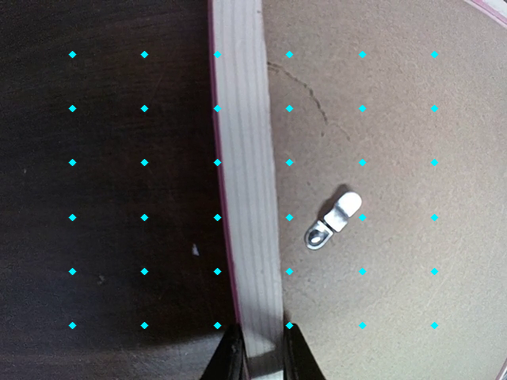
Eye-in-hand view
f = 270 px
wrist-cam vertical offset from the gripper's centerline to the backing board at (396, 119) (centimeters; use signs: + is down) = -8
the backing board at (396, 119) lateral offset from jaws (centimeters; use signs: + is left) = -6
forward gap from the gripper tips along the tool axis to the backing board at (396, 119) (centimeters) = 4
